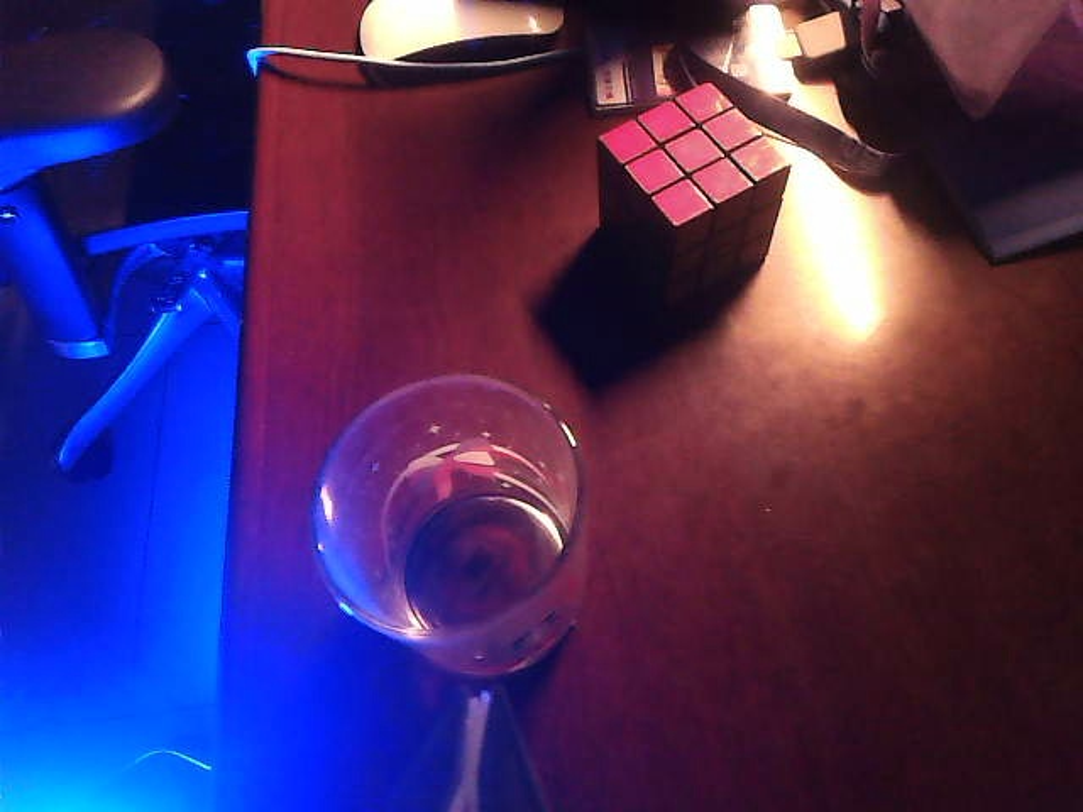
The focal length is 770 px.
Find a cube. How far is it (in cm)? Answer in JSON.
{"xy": [689, 176], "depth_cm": 31.0}
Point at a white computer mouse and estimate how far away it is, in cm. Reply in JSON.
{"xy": [400, 29], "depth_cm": 42.6}
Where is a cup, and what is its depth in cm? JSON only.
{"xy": [449, 506], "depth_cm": 29.6}
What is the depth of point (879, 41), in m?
0.397
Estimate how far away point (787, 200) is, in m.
0.373
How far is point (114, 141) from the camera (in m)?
0.529
